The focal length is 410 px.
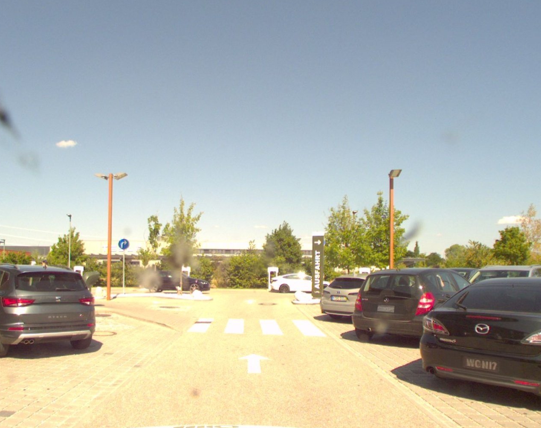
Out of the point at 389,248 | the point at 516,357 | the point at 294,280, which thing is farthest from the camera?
the point at 294,280

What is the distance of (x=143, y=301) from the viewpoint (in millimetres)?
18046

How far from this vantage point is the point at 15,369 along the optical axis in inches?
216

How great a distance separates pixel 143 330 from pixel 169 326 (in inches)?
37.5

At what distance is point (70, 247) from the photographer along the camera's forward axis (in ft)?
126

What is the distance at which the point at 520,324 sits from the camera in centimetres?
489

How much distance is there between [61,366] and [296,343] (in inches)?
185

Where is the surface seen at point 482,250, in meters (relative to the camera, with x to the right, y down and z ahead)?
(26.10, 4.90, 57.81)

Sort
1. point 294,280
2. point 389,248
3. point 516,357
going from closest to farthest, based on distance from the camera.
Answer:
point 516,357, point 389,248, point 294,280

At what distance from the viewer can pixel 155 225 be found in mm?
33210

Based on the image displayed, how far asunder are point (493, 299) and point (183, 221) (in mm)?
17028

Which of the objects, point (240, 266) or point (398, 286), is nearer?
point (398, 286)

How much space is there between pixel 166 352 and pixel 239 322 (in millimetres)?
4646

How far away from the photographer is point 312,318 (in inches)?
516

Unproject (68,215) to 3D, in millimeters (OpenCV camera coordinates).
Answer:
(-16809, -29, 32168)

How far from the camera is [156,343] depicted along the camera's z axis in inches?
333

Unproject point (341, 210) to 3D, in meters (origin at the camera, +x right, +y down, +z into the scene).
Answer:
(3.30, -0.08, 21.75)

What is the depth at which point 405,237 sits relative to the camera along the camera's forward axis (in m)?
21.7

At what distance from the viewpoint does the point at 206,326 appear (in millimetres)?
11282

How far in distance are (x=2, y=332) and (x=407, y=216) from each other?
19.0 meters

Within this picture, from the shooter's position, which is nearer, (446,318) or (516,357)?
(516,357)

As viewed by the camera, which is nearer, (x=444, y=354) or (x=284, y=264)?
(x=444, y=354)

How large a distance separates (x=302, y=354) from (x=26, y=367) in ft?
15.6
